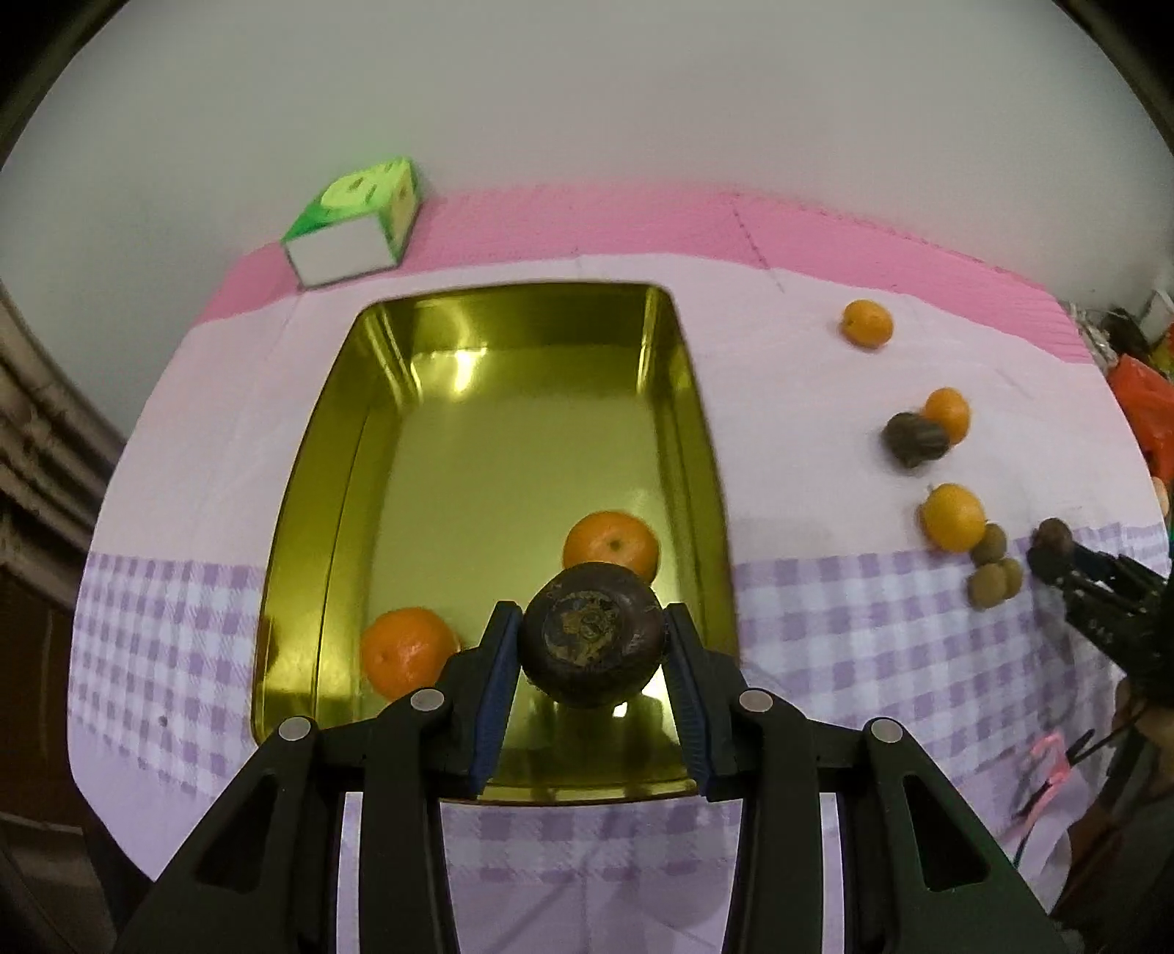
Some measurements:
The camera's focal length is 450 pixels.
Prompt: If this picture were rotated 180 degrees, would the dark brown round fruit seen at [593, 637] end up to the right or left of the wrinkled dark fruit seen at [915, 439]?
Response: right

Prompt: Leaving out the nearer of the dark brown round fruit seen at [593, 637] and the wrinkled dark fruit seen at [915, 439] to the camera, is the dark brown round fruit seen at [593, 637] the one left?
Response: no

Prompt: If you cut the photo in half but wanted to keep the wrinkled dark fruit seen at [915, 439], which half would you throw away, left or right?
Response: left

